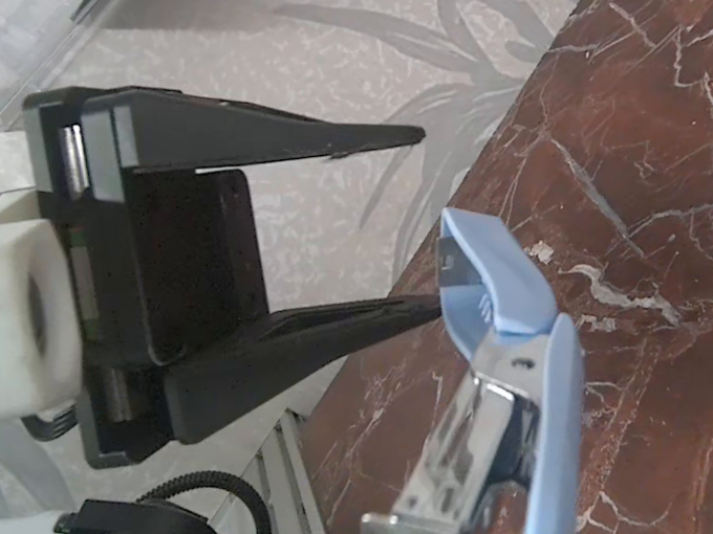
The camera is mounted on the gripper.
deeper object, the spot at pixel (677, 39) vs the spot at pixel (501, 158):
the spot at pixel (501, 158)
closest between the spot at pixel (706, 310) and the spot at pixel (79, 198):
the spot at pixel (79, 198)
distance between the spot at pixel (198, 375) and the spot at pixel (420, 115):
22.4 in
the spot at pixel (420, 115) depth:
29.3 in
